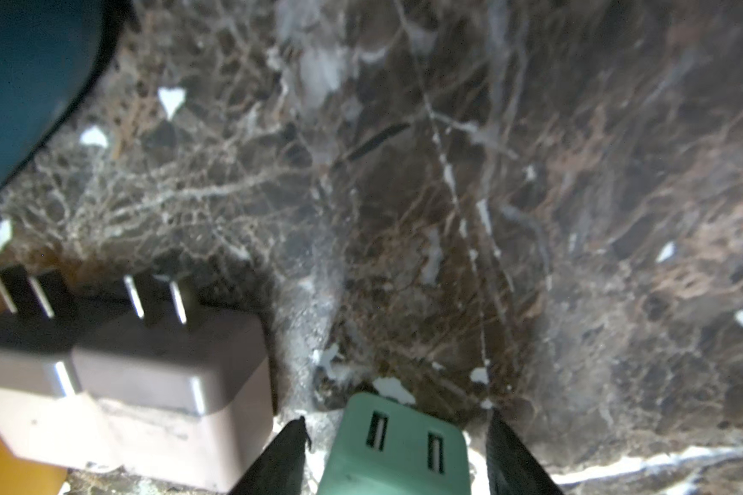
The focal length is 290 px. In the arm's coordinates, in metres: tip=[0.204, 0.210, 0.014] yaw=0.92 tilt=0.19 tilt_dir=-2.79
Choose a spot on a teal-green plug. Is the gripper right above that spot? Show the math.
Teal-green plug: at (396, 459)
Going straight down, the gripper lands at: (395, 425)
Error right in the picture ≈ 0.002 m
Error up in the picture ≈ 0.007 m (measured parallel to the ground, though from here the point appears below the landing spot)
Picture right, in the arm's axes = (cos(yaw), sin(yaw)) = (cos(0.92), sin(0.92)) = (0.606, 0.796)
Picture up, in the arm's axes = (-sin(yaw), cos(yaw)) = (-0.796, 0.606)
Move = error right × picture right + error up × picture up = 0.002 × (0.606, 0.796) + 0.007 × (-0.796, 0.606) = (-0.004, 0.006) m
New position = tip + move = (0.204, 0.210) + (-0.004, 0.006) = (0.200, 0.216) m
Distance to move = √((-0.004)² + 0.006²) = 0.007 m
Lined up (within 0.02 m)? 0.007 < 0.02, so yes
